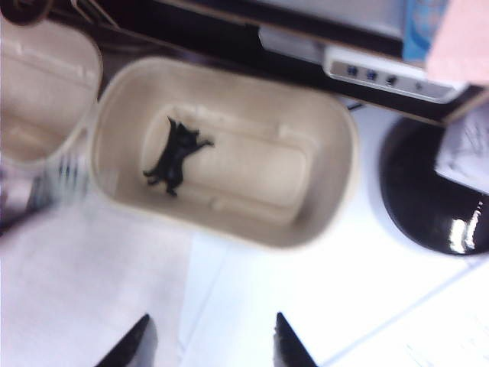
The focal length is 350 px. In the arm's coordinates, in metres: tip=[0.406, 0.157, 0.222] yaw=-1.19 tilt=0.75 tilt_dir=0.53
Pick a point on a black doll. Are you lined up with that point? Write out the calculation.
Black doll: pixel (182, 144)
Spot straight below the gripper: (272, 273)
Offset right in the picture ≈ -0.070 m
Offset up in the picture ≈ 0.099 m
Picture right, in the arm's axes = (cos(yaw), sin(yaw)) = (cos(-1.19), sin(-1.19)) = (0.372, -0.928)
Picture up, in the arm's axes = (-sin(yaw), cos(yaw)) = (0.928, 0.372)
Move = offset right · picture right + offset up · picture up = -0.070 · (0.372, -0.928) + 0.099 · (0.928, 0.372) = (0.066, 0.102) m
Target = tip + move = (0.406, 0.157) + (0.066, 0.102) = (0.472, 0.259) m
Distance to move = √(0.066² + 0.102²) = 0.121 m
Lined up (within 0.02 m)? 0.121 ≥ 0.02, so no
